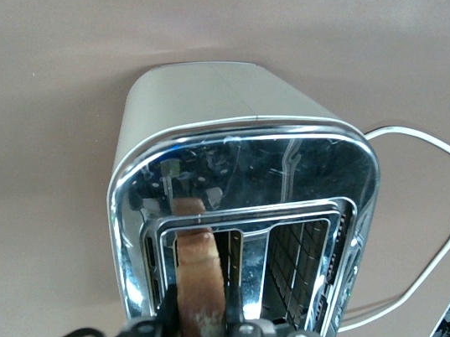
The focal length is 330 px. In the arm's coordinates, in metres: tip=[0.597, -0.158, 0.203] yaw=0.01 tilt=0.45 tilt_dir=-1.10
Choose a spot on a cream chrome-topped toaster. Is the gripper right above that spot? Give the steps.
Cream chrome-topped toaster: at (243, 227)
Going straight down, the gripper lands at: (173, 150)
Gap right in the picture ≈ 0.025 m
Gap up in the picture ≈ 0.028 m (measured parallel to the ground, though from here the point appears below the landing spot)
Picture right, in the arm's axes = (cos(yaw), sin(yaw)) = (cos(0.01), sin(0.01)) = (1.000, 0.010)
Picture up, in the arm's axes = (-sin(yaw), cos(yaw)) = (-0.010, 1.000)
Move = gap right × picture right + gap up × picture up = 0.025 × (1.000, 0.010) + 0.028 × (-0.010, 1.000) = (0.025, 0.028) m
New position = tip + move = (0.597, -0.158) + (0.025, 0.028) = (0.622, -0.130) m
Length of the move = √(0.025² + 0.028²) = 0.038 m
Lined up (within 0.02 m)? 0.038 ≥ 0.02, so no
